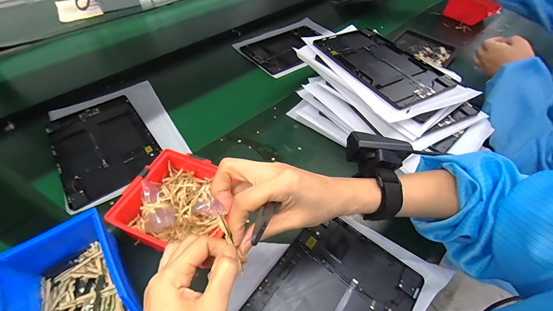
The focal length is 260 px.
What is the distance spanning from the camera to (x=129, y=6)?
853mm

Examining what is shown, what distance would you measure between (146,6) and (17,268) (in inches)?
37.91

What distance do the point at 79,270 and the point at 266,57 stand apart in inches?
22.55

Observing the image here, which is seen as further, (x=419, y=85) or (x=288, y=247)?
(x=419, y=85)

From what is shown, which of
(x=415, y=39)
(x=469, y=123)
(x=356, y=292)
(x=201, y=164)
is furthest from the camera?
(x=415, y=39)

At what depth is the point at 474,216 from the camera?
0.263 meters

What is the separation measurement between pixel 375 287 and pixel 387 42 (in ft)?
1.538

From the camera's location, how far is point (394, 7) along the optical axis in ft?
2.626

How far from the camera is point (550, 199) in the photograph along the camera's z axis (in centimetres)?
22.7

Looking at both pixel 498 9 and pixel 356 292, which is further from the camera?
pixel 498 9

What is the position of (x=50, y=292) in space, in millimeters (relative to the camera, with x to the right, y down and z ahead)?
(-263, 158, 298)

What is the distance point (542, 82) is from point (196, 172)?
0.618 meters

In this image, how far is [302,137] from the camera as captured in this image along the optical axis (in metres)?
0.486

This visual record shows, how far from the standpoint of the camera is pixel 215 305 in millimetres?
183

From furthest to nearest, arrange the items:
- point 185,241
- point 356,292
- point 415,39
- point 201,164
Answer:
point 415,39 → point 201,164 → point 356,292 → point 185,241

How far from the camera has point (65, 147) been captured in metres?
0.460

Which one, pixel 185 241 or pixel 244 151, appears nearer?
pixel 185 241

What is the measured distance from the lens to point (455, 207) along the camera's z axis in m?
0.277

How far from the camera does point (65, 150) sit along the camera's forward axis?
45.7 cm

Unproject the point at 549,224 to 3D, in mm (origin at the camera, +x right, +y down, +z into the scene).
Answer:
(226, 57, 213)

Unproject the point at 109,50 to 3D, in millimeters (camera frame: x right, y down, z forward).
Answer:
(-570, -358, 879)

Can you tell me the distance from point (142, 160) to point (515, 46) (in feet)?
2.455

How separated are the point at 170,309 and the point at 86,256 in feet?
0.716
